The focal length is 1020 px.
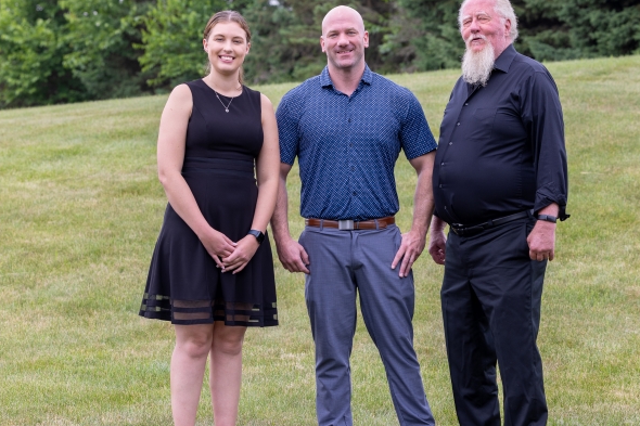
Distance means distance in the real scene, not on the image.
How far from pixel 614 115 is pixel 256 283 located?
39.1ft

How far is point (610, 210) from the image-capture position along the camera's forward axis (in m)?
12.0

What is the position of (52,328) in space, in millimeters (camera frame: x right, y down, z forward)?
(-2464, 1070, 9404)

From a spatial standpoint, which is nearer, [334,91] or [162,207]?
[334,91]

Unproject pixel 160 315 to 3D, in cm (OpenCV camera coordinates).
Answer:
(-81, 52, 513)

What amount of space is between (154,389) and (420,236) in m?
2.82

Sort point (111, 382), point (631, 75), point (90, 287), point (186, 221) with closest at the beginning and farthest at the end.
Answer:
1. point (186, 221)
2. point (111, 382)
3. point (90, 287)
4. point (631, 75)

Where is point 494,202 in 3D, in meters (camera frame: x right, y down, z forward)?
(0.86, -0.05, 5.05)

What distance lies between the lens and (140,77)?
5192cm

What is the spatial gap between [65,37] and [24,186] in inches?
1471

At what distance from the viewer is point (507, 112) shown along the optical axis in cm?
506

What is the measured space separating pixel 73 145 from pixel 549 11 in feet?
72.1

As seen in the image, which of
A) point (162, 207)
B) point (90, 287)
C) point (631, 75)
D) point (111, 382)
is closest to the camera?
point (111, 382)

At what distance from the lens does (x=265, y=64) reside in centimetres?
4723

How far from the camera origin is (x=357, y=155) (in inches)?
209

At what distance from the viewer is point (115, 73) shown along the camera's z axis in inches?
2035

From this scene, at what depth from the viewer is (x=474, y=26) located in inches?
204

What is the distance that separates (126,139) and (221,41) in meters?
13.0

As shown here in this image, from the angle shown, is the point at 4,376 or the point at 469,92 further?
the point at 4,376

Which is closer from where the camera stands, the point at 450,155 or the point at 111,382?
the point at 450,155

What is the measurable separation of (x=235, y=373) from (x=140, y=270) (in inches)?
235

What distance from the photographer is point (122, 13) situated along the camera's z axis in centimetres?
5089

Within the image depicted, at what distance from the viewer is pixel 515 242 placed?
4.99m
